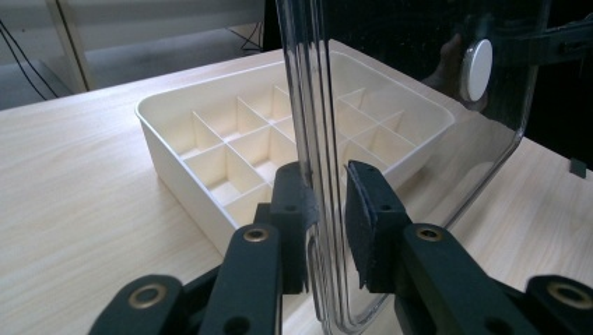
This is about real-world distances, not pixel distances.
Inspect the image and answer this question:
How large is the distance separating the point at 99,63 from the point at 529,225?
6.416 feet

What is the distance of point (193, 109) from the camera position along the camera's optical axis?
32.0 centimetres

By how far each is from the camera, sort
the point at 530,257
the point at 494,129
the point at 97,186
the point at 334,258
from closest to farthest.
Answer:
the point at 334,258 < the point at 494,129 < the point at 97,186 < the point at 530,257

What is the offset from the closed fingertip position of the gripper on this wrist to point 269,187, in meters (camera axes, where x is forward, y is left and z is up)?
(0.150, 0.033, -0.010)

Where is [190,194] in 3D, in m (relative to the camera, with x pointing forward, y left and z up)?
(0.246, 0.086, -0.022)

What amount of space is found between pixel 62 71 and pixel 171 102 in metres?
1.480

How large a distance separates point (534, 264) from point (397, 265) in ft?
1.084

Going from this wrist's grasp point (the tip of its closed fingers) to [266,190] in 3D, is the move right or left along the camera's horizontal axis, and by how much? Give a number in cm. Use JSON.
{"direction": "left", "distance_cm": 3.6}

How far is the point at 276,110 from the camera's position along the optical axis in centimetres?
40.1

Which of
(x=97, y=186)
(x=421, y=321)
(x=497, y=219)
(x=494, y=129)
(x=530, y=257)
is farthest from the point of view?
(x=497, y=219)

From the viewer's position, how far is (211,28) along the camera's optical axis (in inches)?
63.56

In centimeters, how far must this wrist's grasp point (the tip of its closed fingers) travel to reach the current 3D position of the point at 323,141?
3.4

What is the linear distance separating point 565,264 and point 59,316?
0.460m

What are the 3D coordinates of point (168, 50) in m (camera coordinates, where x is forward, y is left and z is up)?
(1.858, 0.789, 0.721)

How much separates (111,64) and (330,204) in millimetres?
1939

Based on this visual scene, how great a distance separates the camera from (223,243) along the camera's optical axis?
237 millimetres

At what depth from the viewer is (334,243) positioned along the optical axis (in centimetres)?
9.4

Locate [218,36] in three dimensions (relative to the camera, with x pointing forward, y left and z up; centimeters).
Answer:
(212.8, 54.8, 92.3)

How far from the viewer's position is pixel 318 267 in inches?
3.73

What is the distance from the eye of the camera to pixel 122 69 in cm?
162.7

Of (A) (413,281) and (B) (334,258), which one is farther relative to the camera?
(B) (334,258)

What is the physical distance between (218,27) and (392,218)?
1798 mm

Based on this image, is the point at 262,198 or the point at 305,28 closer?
the point at 305,28

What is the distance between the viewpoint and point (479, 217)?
349mm

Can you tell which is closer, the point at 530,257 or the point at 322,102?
the point at 322,102

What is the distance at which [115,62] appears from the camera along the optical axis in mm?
1667

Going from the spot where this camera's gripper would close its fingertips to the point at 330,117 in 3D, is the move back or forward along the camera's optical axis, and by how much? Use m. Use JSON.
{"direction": "back", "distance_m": 0.031}
